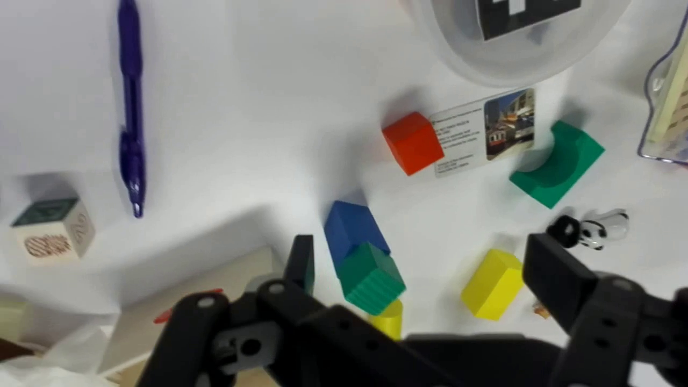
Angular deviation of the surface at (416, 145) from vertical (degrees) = 83
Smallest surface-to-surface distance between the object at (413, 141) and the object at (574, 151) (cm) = 8.6
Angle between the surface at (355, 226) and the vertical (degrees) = 0
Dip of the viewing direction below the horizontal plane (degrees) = 58
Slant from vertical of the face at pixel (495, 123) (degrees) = 88
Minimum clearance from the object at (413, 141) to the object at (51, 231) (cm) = 20.7
